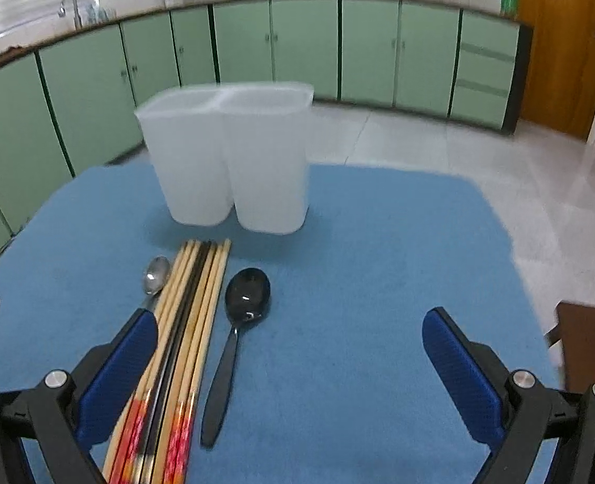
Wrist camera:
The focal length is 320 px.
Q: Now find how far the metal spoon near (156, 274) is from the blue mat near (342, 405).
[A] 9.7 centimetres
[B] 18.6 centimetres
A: [B]
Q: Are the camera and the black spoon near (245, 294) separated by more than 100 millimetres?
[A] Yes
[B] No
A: [A]
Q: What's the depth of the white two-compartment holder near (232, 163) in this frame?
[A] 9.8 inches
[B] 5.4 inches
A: [A]
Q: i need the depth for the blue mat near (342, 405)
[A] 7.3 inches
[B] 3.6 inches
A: [A]
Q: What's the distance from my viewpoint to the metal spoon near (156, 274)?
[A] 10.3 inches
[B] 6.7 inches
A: [A]
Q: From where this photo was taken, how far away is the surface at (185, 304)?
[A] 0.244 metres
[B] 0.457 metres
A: [A]
